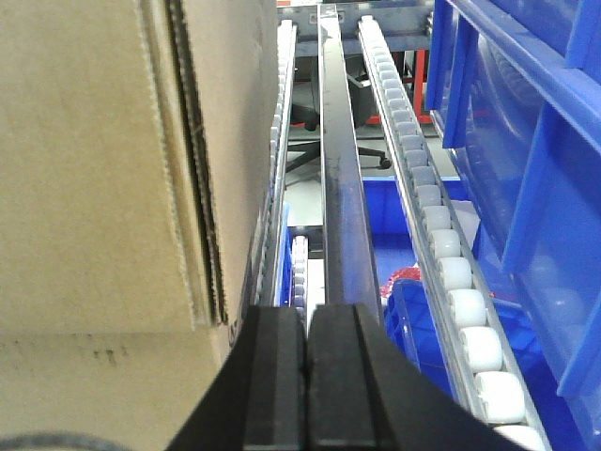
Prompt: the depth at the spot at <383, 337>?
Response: 3.7 inches

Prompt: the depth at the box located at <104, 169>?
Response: 5.6 inches

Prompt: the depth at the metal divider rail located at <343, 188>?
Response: 17.3 inches

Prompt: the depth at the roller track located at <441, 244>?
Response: 16.4 inches

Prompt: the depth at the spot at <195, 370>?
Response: 8.3 inches

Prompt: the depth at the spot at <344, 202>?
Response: 16.5 inches

